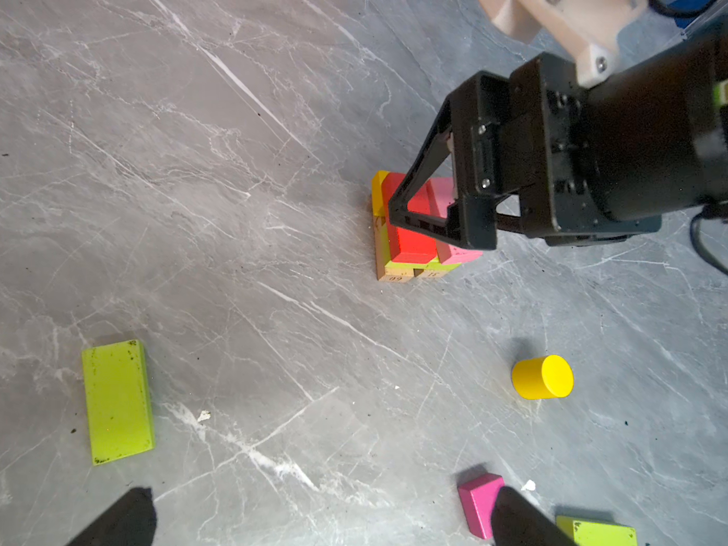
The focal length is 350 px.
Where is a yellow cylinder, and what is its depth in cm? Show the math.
Location: (542, 377)
Edges: (541, 357), (544, 398)
Apparent size = sqrt((544 - 541)**2 + (398 - 357)**2) = 41 px
Actual size ~ 3.0 cm
Distance = focal length * actual size / apparent size = 350 * 3.0 / 41 = 25.6 cm
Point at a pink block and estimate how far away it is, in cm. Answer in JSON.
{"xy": [480, 492], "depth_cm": 24.4}
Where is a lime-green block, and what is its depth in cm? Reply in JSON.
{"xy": [121, 429], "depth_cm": 19.7}
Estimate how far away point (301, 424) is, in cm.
23.7
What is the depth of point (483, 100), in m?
0.148
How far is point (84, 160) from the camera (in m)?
0.243
